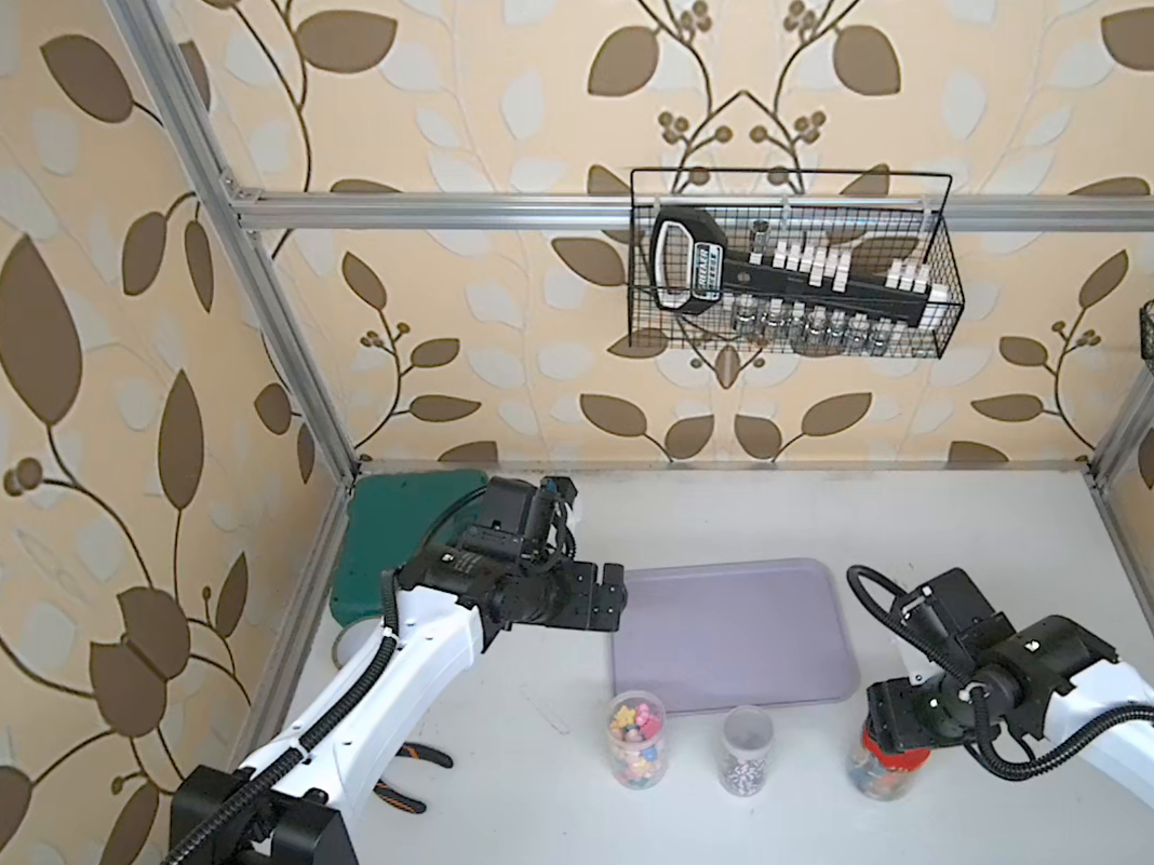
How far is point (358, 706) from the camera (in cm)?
48.7
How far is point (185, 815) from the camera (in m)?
0.430
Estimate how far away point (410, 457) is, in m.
1.256
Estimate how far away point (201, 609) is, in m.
0.921
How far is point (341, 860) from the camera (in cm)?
43.9
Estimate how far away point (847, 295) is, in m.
0.842
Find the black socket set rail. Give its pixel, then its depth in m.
(783, 293), 0.873 m
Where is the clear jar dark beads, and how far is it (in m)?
(746, 738), 0.865 m
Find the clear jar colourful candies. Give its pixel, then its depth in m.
(636, 719), 0.866 m
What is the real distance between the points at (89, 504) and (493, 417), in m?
0.550
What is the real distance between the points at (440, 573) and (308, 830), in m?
0.223
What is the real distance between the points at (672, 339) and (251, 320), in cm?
55.1
